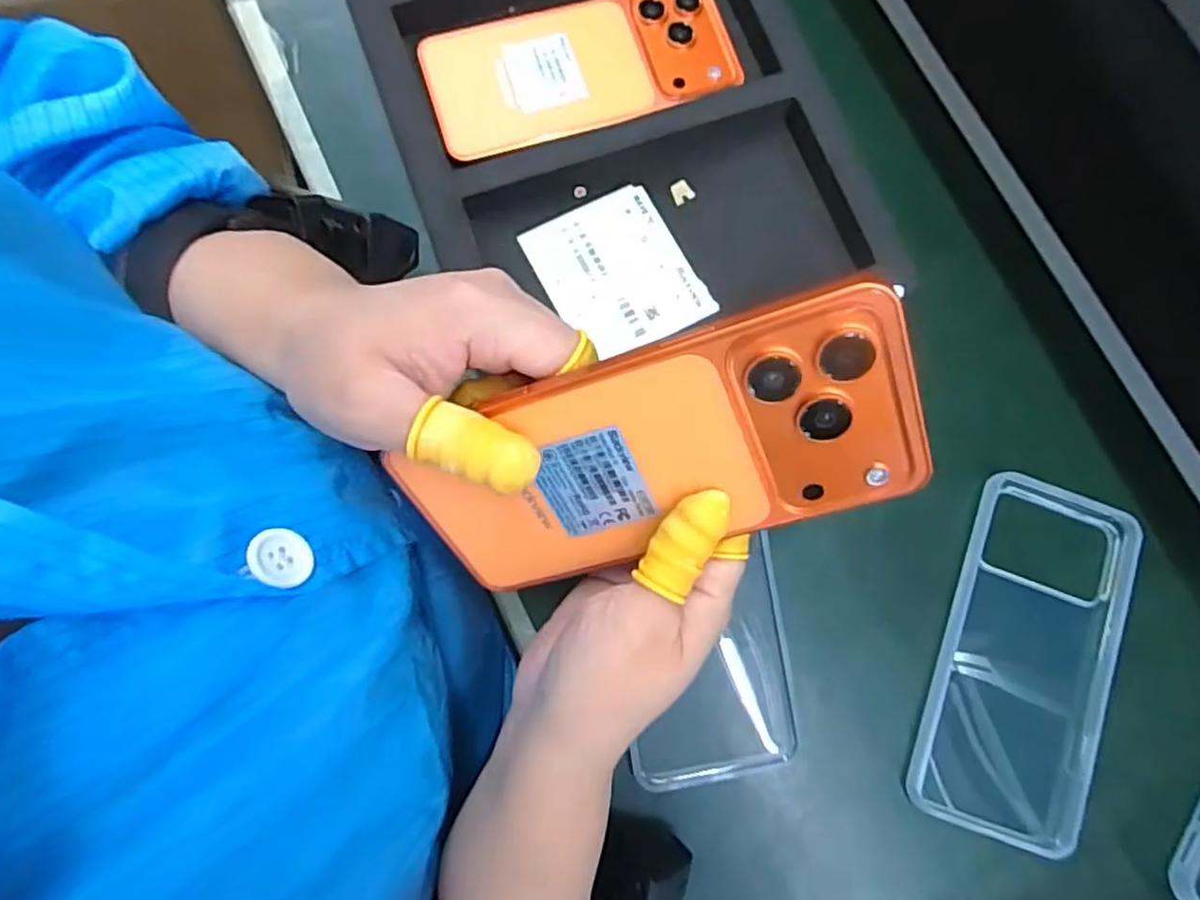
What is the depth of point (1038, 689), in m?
0.320
